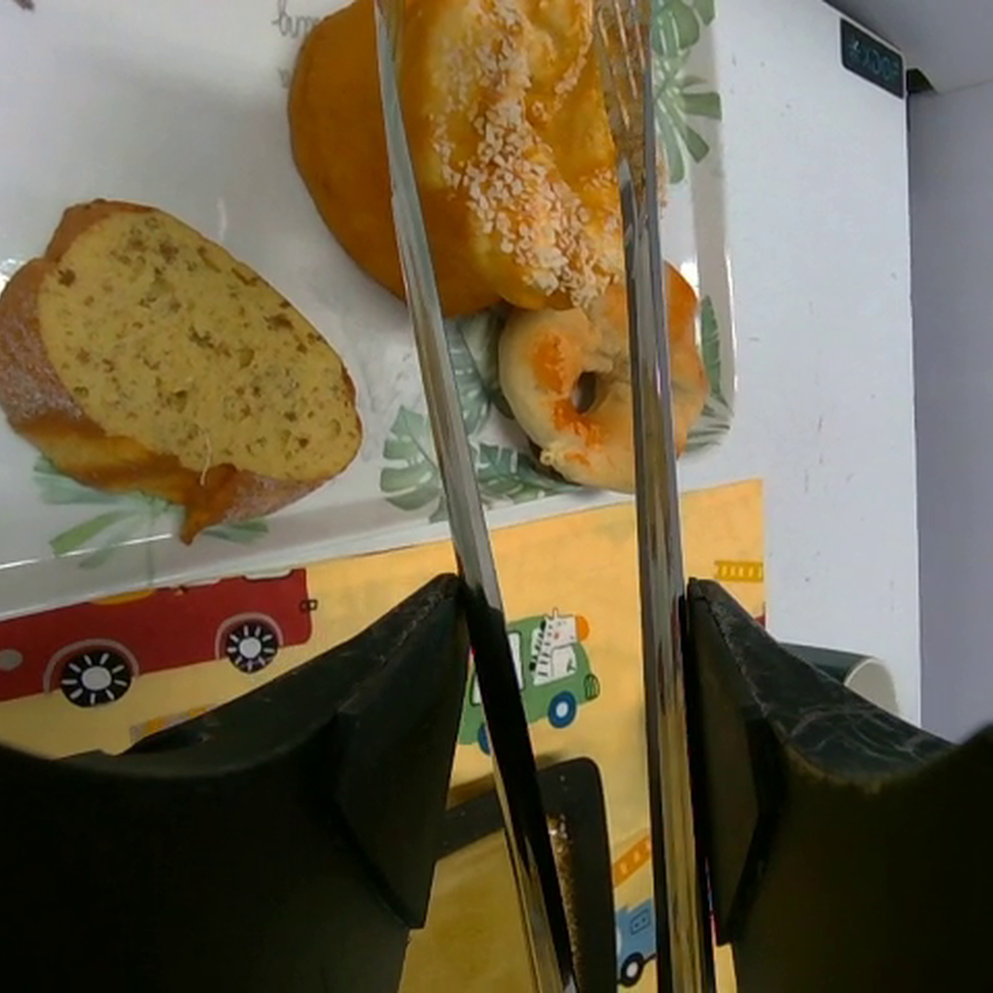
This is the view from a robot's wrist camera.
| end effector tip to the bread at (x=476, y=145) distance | 16 cm |
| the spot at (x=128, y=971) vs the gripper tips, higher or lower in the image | lower |
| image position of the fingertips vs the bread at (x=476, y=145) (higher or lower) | lower |
